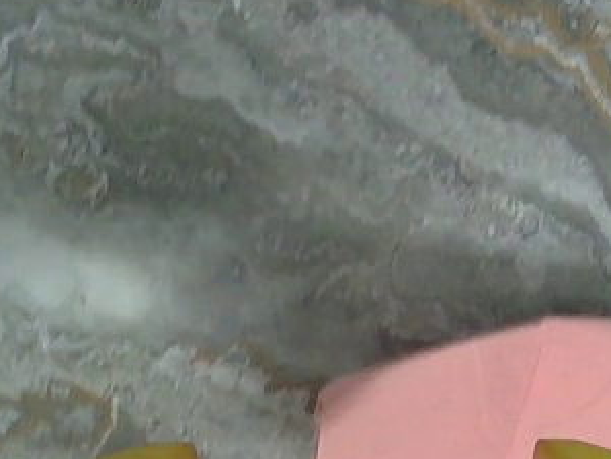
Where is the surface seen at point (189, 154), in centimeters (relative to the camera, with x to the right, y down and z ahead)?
(-1.8, -1.2, 13.0)

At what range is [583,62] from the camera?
0.14m

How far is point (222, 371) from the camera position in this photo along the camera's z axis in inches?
5.32

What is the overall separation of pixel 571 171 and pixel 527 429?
0.05 m

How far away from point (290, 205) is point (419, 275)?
26mm

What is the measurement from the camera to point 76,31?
12.5 centimetres

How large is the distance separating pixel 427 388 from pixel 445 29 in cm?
6.0

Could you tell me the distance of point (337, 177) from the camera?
0.13 meters

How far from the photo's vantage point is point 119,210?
0.13m

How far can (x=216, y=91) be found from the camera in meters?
0.13

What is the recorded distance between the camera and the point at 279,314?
0.444 feet

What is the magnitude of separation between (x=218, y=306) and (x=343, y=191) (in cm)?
2.8

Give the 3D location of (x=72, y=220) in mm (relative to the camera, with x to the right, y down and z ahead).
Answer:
(-36, -2, 128)

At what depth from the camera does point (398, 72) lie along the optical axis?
5.24 inches

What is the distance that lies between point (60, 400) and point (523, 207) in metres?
0.08

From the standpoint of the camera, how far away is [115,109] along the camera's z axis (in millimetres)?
127

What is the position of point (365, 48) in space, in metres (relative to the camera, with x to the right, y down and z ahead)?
(0.010, -0.030, 0.132)

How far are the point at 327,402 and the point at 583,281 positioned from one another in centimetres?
5.1
